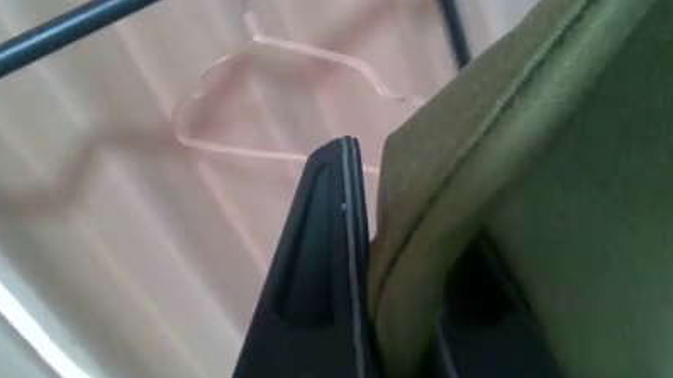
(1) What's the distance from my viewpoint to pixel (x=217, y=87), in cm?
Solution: 66.1 cm
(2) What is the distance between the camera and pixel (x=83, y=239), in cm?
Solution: 65.6 cm
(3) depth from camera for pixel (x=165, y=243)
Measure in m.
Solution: 0.690 m
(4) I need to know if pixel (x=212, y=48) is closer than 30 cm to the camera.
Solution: No
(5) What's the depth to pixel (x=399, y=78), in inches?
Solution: 30.8 in
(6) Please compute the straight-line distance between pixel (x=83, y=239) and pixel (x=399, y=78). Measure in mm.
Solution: 467 mm
